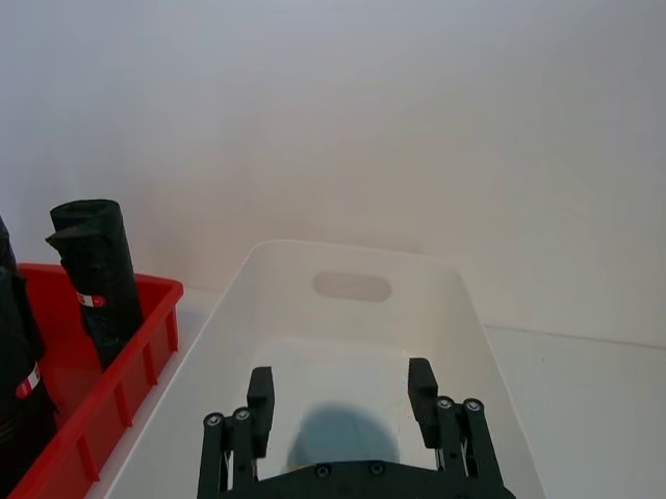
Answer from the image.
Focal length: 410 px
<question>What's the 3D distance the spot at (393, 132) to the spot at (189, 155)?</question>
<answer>around 8.5 in</answer>
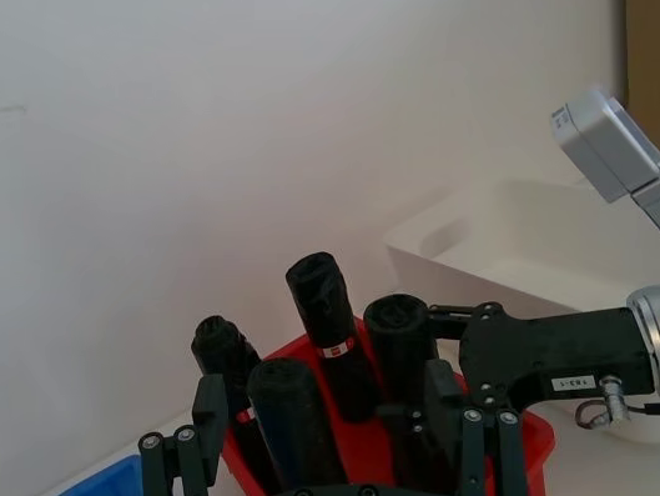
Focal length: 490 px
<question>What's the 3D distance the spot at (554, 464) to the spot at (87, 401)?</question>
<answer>around 16.4 in</answer>
